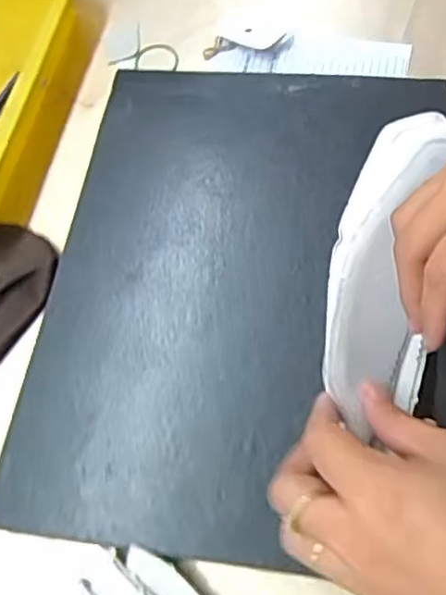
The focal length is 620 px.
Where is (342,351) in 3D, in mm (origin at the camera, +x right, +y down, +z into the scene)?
(61, 26, 316)

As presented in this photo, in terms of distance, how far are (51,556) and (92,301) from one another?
143 millimetres

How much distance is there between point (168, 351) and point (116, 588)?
0.401ft

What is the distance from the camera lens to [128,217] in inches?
16.81

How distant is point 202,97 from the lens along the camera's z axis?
16.96 inches

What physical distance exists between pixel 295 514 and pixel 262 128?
249 millimetres

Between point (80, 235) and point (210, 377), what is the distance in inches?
5.28

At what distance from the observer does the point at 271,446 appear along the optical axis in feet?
1.20

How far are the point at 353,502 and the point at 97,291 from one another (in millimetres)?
223

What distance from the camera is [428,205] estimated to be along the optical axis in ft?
0.93

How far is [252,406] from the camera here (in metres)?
0.37

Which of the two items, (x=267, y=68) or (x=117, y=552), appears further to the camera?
(x=267, y=68)

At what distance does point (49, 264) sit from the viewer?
44.1 cm

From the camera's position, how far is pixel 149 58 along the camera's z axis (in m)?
0.48

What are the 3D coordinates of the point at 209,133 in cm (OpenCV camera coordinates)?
(-0.9, -11.4, 42.5)

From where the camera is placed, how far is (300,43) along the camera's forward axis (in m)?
0.45

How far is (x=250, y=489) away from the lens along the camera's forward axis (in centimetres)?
36.6

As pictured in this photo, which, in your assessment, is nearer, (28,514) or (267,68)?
(28,514)

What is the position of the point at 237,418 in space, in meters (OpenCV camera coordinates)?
(0.011, 0.066, 0.373)

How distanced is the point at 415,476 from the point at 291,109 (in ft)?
0.85

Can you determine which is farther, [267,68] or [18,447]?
[267,68]
